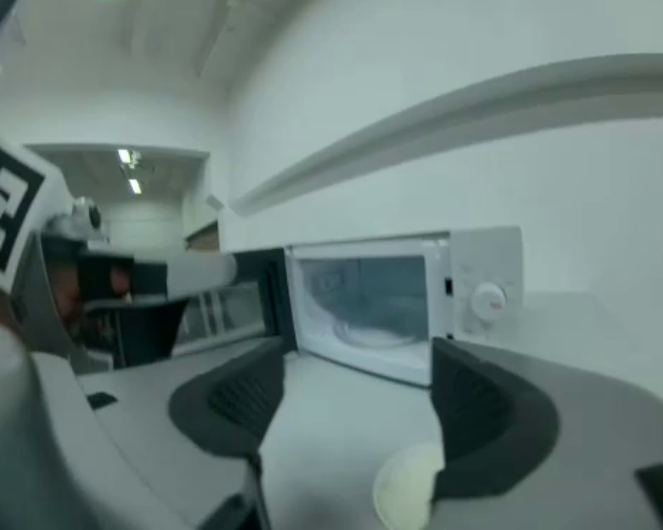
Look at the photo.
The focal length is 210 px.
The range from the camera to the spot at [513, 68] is 12.8 inches.
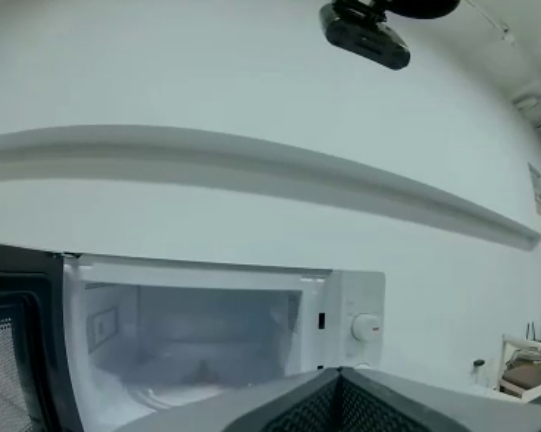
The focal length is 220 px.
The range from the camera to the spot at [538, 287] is 42.5 inches.
